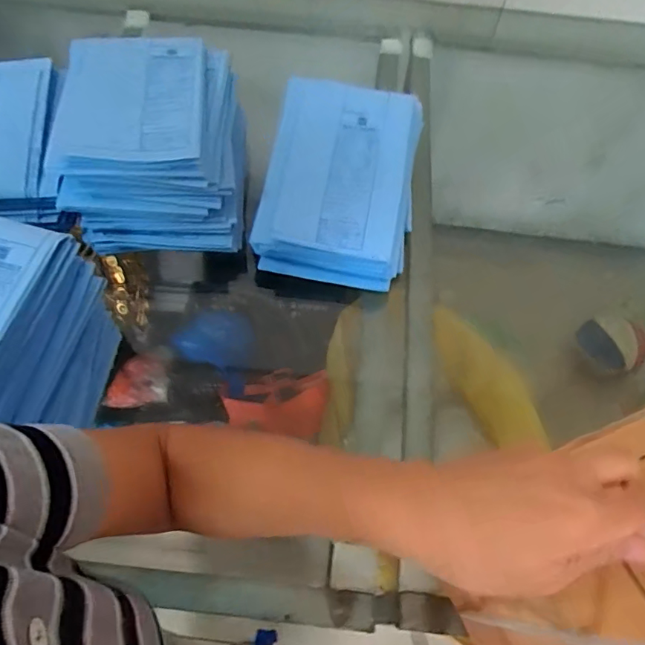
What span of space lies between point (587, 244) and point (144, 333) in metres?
1.59

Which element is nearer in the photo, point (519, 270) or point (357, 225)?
point (357, 225)

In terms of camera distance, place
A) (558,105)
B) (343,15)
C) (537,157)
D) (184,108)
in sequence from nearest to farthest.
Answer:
(184,108) → (343,15) → (558,105) → (537,157)

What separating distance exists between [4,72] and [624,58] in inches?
54.28

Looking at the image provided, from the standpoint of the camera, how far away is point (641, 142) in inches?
56.91

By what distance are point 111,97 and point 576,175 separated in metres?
1.40

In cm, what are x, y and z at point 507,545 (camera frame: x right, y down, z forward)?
(9.4, 11.4, 25.3)

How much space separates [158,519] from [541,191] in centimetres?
162.2

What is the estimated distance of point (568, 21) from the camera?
3.831ft

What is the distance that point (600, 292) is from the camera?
1.82m

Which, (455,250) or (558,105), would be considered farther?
(455,250)

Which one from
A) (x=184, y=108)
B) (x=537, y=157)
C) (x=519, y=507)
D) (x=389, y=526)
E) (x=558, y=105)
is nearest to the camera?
(x=519, y=507)

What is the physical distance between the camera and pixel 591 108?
4.498ft

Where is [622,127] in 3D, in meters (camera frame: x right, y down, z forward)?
(0.853, -0.555, 1.411)

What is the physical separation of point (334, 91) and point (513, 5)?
71.7cm

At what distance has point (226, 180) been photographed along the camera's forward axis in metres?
0.72

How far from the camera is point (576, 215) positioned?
1.72 metres

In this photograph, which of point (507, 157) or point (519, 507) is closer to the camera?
point (519, 507)

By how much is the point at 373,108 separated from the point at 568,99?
33.99 inches

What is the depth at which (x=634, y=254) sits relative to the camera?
179.2 centimetres

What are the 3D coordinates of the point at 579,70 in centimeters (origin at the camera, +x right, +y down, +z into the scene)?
(66.3, -64.8, 127.7)

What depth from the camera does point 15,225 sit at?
558mm

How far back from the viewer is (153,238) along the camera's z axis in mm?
758
